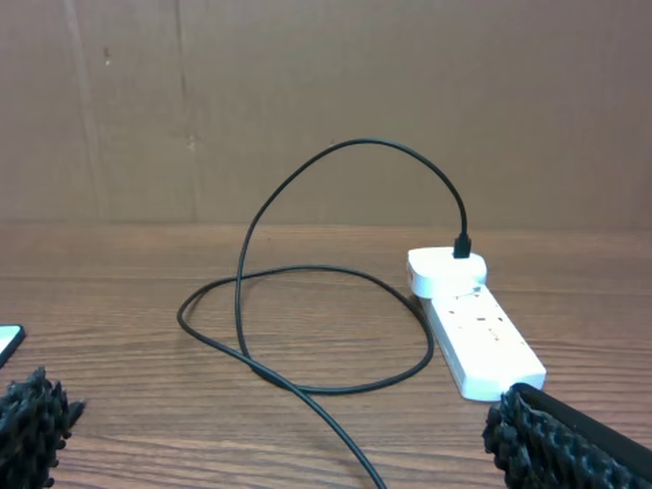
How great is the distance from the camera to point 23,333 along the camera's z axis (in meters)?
0.390

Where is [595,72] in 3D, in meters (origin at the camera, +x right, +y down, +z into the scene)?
(0.324, -0.207, 0.555)

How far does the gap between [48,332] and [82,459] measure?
168 millimetres

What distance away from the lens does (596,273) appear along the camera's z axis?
20.75 inches

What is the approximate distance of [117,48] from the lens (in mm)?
537

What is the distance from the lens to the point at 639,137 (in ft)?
1.932

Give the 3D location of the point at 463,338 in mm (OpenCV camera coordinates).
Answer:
(114, 78, 377)

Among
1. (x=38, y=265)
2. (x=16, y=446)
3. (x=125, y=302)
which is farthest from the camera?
(x=38, y=265)

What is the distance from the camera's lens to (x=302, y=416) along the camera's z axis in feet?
1.070

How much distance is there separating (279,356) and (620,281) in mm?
392

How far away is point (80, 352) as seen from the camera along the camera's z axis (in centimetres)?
37.7

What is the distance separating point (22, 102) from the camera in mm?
562

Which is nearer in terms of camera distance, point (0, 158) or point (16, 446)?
point (16, 446)

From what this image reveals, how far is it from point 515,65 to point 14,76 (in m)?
0.643

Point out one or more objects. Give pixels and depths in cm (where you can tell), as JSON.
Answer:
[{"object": "socket", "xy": [472, 319], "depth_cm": 39.9}, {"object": "cable", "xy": [309, 277]}]

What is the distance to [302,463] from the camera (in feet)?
0.952

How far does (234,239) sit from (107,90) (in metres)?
0.259

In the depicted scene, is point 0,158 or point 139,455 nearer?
point 139,455
